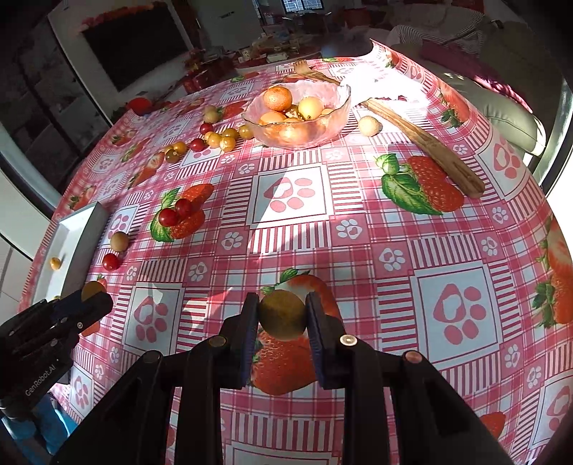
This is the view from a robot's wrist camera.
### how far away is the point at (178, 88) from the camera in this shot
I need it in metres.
About 2.188 metres

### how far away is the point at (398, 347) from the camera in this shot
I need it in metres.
About 0.115 metres

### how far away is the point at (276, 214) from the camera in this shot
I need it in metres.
About 0.192 metres

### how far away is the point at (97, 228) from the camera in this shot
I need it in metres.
About 0.260 metres

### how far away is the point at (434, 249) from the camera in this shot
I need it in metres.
About 0.139 metres

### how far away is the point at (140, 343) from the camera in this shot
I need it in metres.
About 0.158 metres

